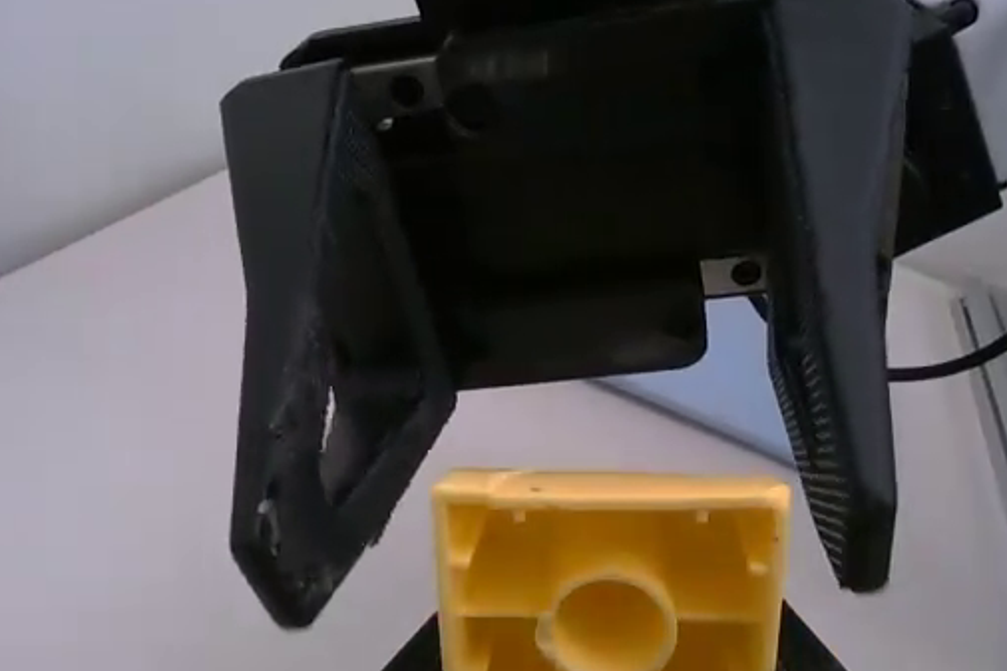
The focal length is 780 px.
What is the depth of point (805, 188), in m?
0.091
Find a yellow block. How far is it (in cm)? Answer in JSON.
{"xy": [611, 602], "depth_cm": 7.6}
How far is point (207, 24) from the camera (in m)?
0.567
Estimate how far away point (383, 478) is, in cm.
11.1
